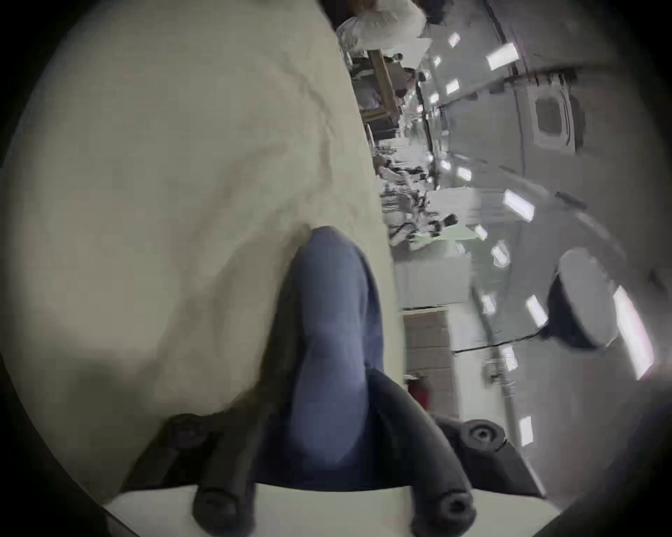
Prompt: What distance separates pixel column 490, row 367 from the camera? Answer in a sentence.
Response: The camera is 527 cm from pixel column 490, row 367.

Prompt: Is pixel column 433, row 257 or pixel column 412, row 355 the nearer one? Answer in a sentence.
Response: That's pixel column 412, row 355.

Prompt: Estimate how far from the lens pixel column 500, row 199 is. Tell me briefly.
Response: 454 cm.

Prompt: Are the camera and pixel column 464, row 181 separated by more than 300 cm? Return a boolean.
Response: true

Prompt: Quick sanity check: pixel column 443, row 319 more than 80 cm out from the camera? Return a boolean.
Response: true

